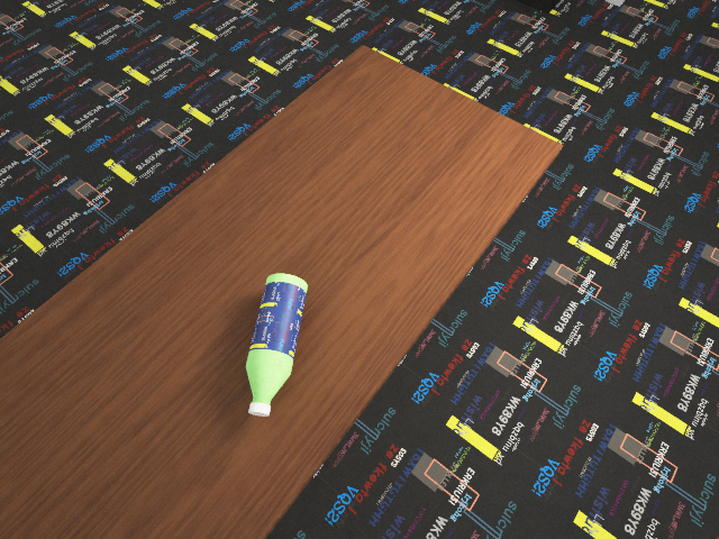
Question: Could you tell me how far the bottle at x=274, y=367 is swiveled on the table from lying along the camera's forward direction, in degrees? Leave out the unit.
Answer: 6

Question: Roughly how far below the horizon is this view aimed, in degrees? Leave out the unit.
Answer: 61

